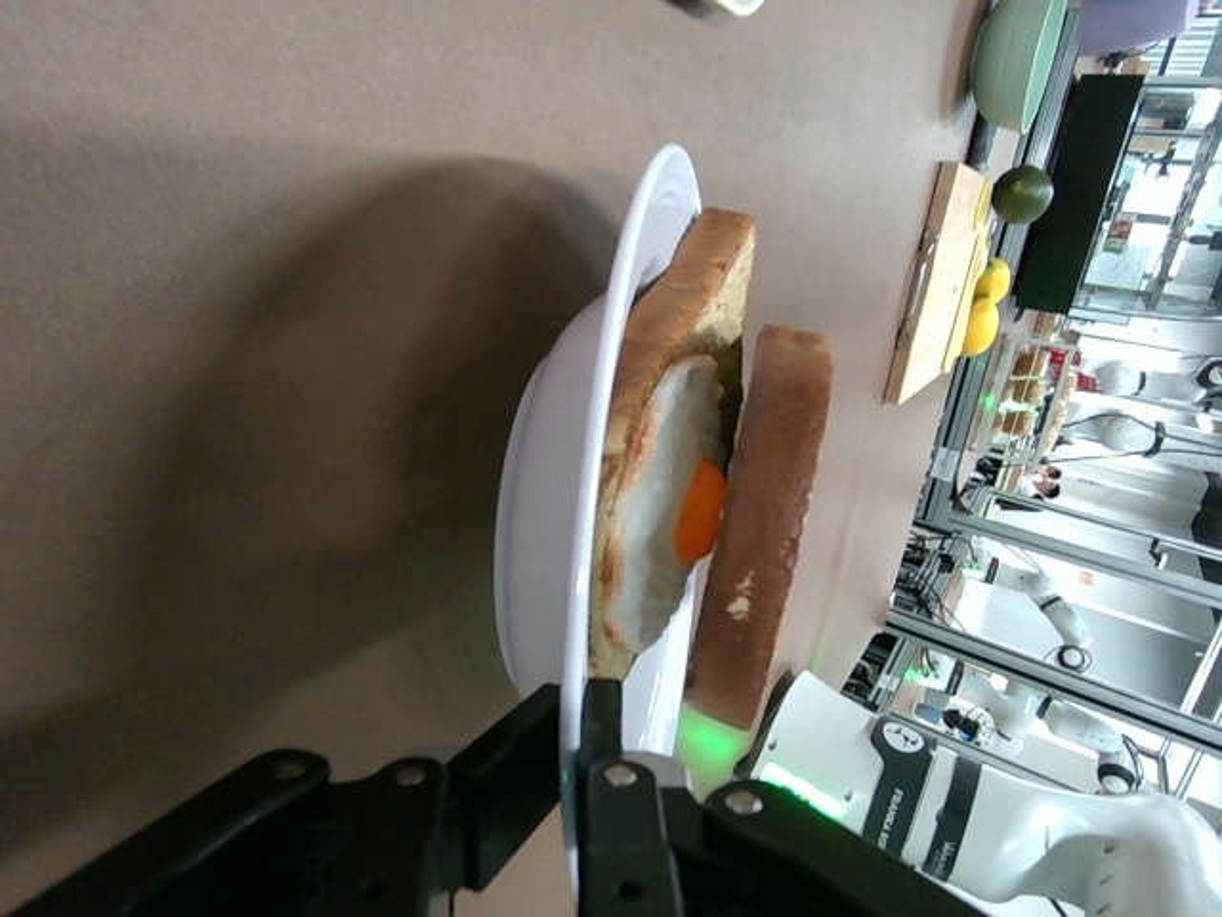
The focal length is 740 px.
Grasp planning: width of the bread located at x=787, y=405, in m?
~0.016 m
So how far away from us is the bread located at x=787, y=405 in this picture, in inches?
~6.1 in
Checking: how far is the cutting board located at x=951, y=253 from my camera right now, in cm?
~80.5 cm
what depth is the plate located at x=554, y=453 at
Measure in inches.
~6.1 in
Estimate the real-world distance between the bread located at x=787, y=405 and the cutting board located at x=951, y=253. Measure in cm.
~76.2 cm
